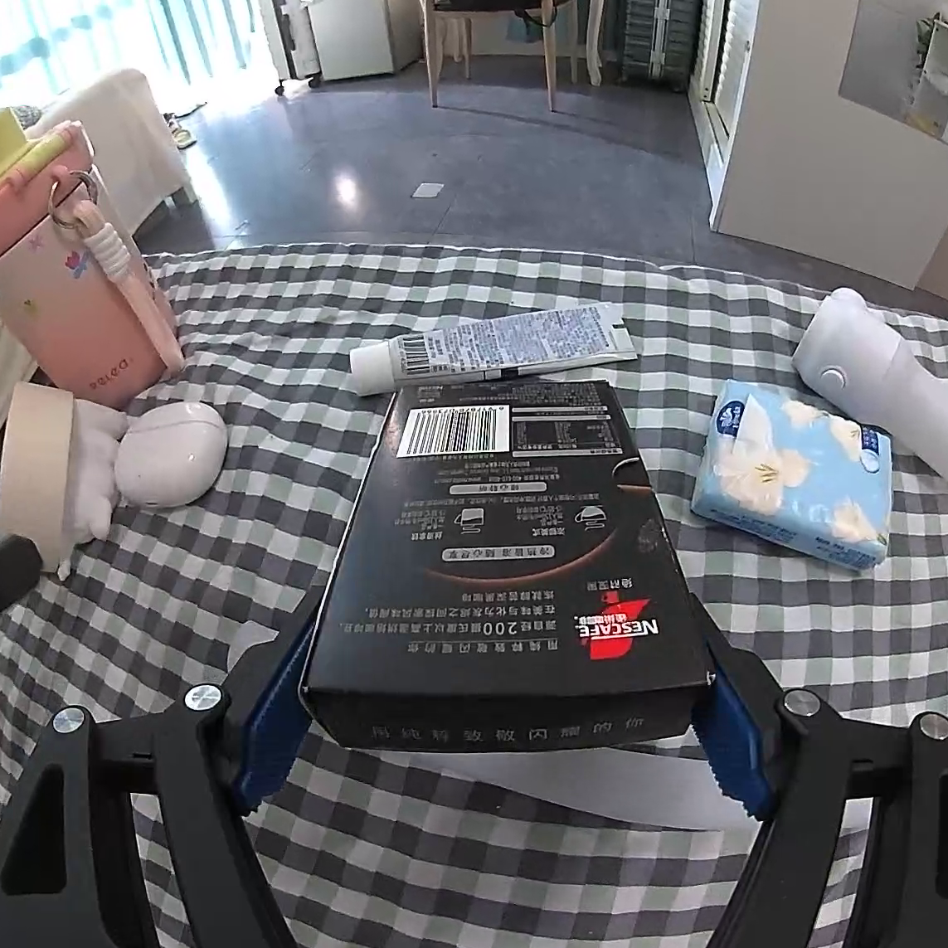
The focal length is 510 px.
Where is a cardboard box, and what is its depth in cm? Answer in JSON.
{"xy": [506, 598], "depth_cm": 9.7}
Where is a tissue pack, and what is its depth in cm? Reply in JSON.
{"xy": [792, 474], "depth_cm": 15.2}
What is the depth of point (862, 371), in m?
0.162
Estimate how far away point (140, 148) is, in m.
1.043
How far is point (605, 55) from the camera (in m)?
1.636
